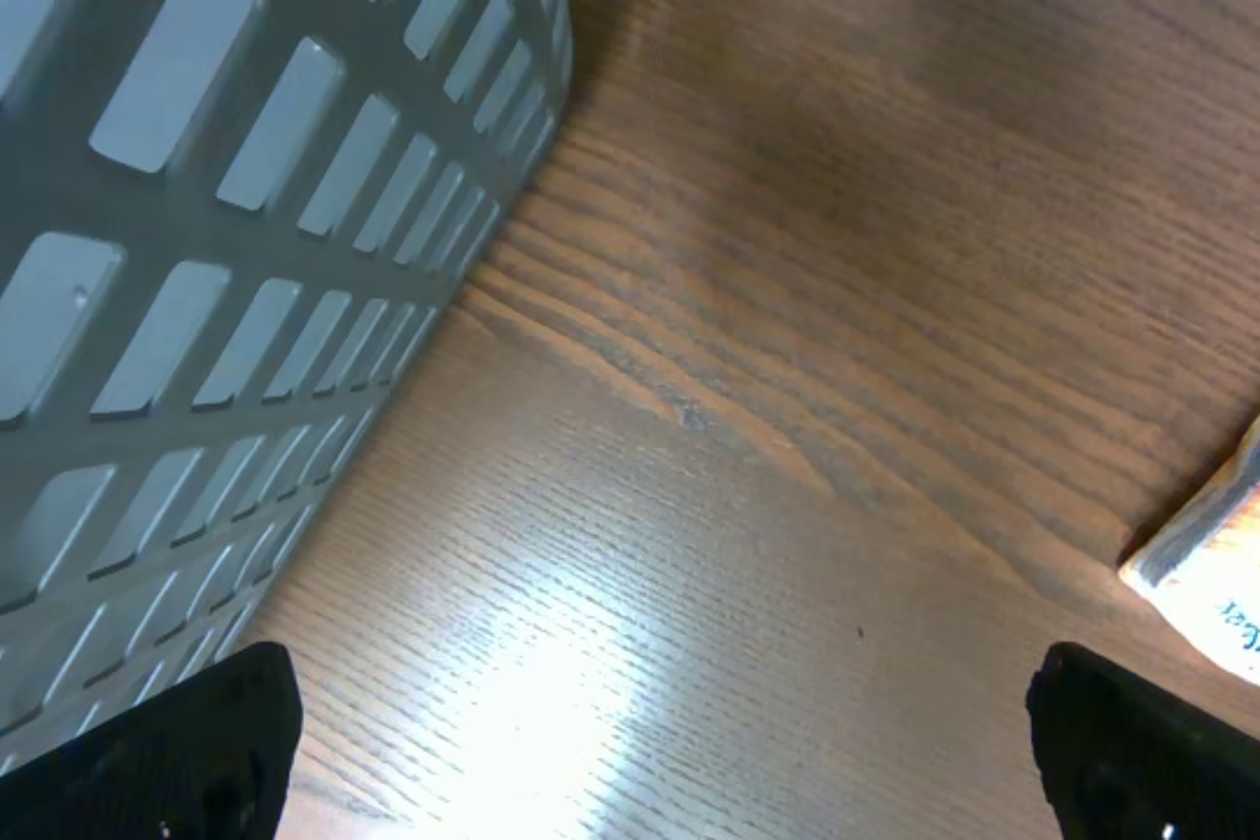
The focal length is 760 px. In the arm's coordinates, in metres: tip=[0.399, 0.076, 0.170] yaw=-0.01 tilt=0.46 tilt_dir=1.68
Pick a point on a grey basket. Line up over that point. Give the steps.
Grey basket: pixel (218, 173)
Spot straight below the gripper: (682, 515)
Offset right in the image ~ -0.060 m
Offset up in the image ~ 0.067 m
Image right, in the arm's axes = (cos(yaw), sin(yaw)) = (cos(-0.01), sin(-0.01)) = (1.000, -0.010)
Image up, in the arm's axes = (-sin(yaw), cos(yaw)) = (0.010, 1.000)
Move = offset right * image right + offset up * image up = -0.060 * (1.000, -0.010) + 0.067 * (0.010, 1.000) = (-0.059, 0.068) m
New position = tip + move = (0.399, 0.076) + (-0.059, 0.068) = (0.340, 0.144) m
Length of the move = sqrt((-0.059)**2 + 0.068**2) = 0.090 m
Lined up already (within 0.02 m)? 0.090 >= 0.02, so no
